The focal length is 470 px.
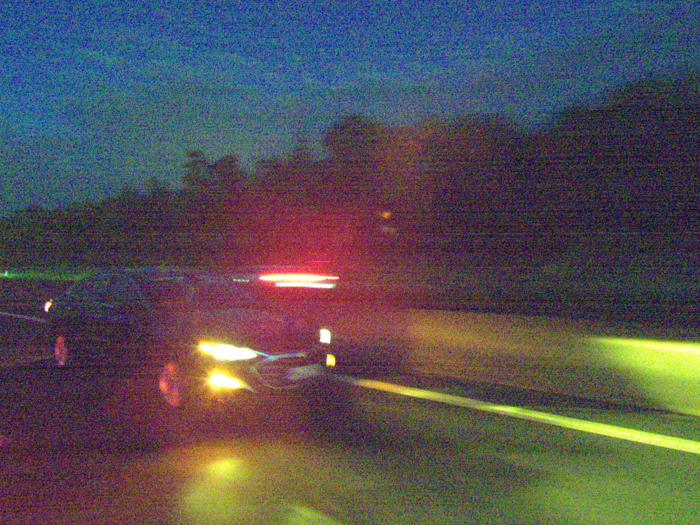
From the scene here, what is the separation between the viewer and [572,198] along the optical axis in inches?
1046

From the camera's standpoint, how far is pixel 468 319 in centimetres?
652

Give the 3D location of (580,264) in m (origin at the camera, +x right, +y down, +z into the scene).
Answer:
(12.23, 0.10, 26.23)

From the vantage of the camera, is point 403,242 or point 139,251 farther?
point 139,251

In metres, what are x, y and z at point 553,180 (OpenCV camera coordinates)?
(13.03, -5.18, 31.52)

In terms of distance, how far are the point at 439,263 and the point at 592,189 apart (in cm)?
957

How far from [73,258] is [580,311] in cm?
7866

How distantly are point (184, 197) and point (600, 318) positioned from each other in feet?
168

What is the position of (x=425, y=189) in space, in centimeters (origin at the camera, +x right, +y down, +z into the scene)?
(473, -455, 3038)

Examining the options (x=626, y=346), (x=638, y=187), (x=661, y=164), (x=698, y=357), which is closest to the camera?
(x=698, y=357)

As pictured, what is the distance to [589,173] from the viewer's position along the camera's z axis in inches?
1163

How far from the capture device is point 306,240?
39.4 m

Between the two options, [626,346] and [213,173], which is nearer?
[626,346]

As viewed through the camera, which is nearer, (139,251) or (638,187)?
(638,187)

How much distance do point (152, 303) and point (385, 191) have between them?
26.7m

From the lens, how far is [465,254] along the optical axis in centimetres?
3128

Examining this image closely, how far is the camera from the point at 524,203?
99.7ft

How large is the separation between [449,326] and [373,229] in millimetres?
28714

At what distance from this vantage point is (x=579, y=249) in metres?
26.2

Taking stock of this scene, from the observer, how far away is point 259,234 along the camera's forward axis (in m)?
42.1

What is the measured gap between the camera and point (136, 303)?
278 inches

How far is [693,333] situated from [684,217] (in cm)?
2460

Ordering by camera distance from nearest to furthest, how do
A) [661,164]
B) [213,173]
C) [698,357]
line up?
[698,357] < [661,164] < [213,173]
